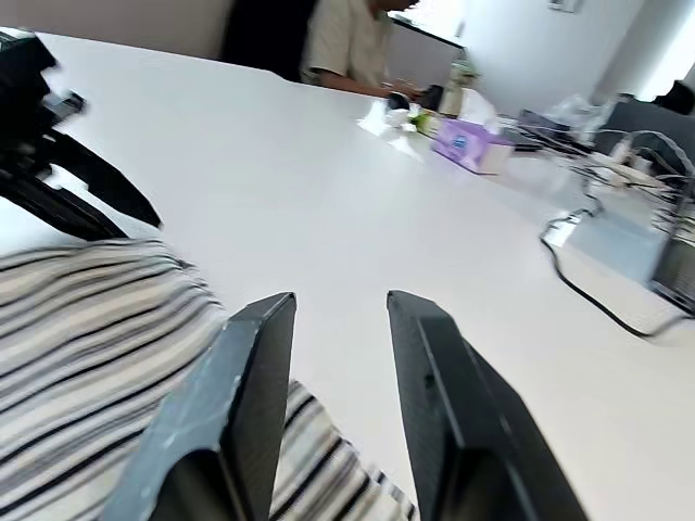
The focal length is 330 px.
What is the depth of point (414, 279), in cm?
31.6
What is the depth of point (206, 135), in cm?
44.2
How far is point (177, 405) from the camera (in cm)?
6.1
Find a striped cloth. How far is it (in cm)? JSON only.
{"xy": [106, 320], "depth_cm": 18.8}
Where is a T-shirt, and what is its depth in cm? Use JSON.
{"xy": [349, 40], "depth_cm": 115.4}
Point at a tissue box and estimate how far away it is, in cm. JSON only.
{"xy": [464, 141], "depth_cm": 65.0}
